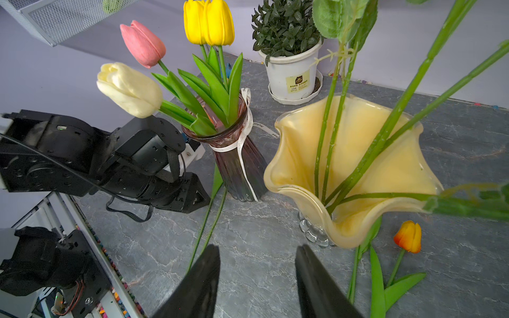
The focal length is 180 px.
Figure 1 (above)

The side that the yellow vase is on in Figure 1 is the right.
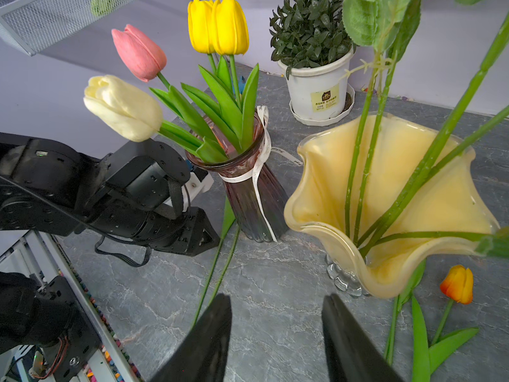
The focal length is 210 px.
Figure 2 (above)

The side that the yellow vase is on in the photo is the right.
